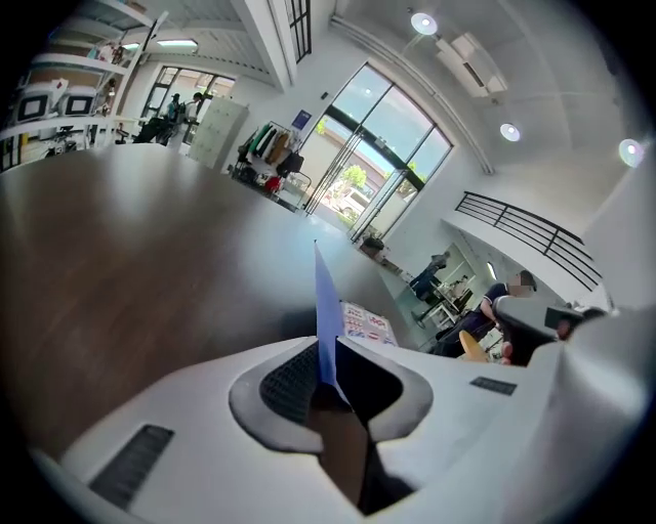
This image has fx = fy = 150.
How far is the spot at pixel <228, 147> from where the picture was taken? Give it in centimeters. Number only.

281.0

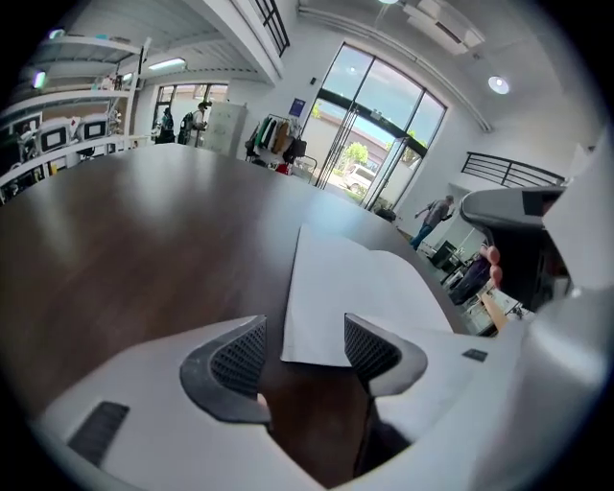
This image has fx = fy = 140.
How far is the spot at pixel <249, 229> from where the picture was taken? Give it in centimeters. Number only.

21.7

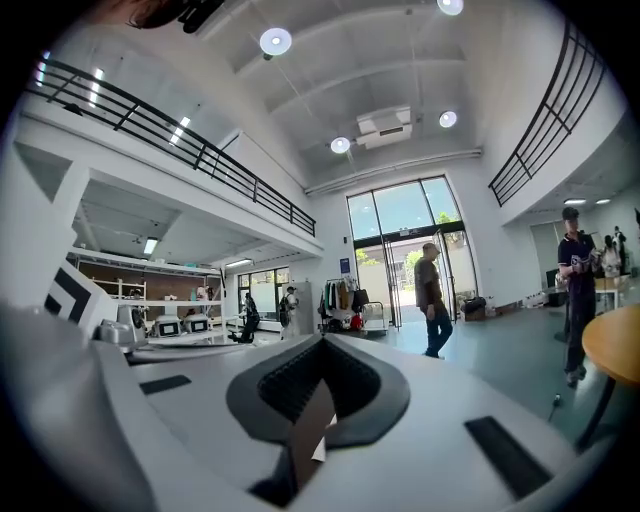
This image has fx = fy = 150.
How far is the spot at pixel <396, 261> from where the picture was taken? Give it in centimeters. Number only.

432.7

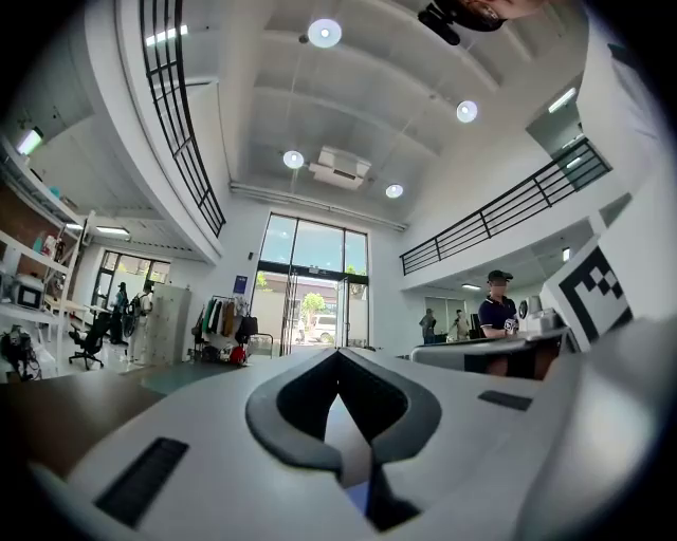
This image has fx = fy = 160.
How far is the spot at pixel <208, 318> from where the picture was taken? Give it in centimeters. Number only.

278.9

